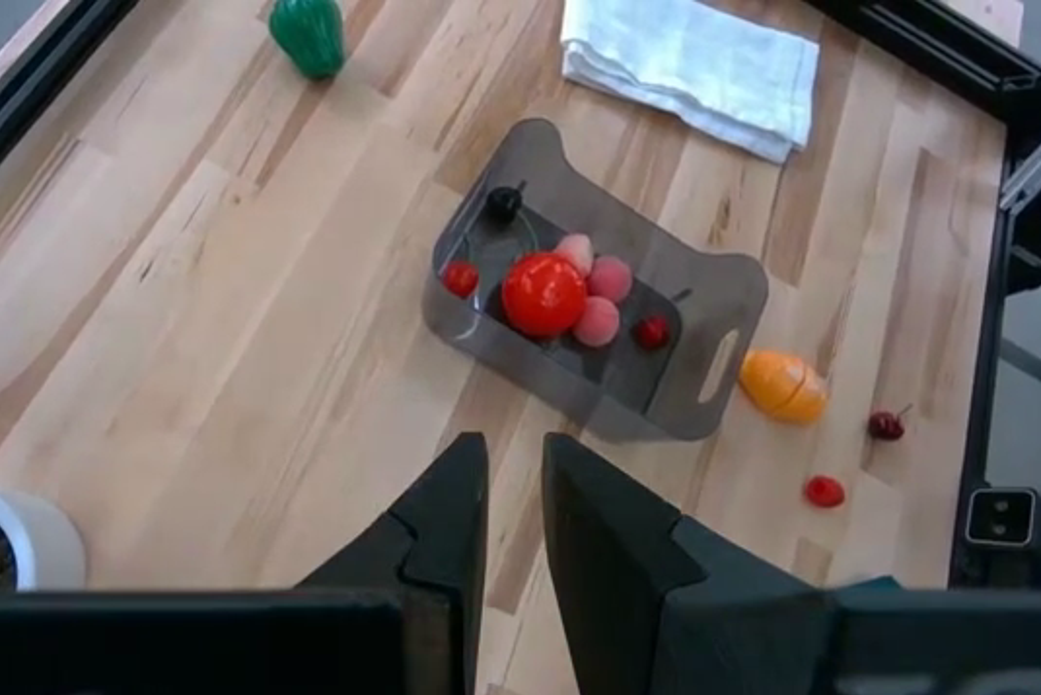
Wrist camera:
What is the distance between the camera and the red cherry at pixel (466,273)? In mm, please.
425 mm.
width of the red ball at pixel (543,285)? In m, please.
0.05 m.
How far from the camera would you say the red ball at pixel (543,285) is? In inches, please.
16 in.
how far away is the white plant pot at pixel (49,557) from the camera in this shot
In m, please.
0.29 m.
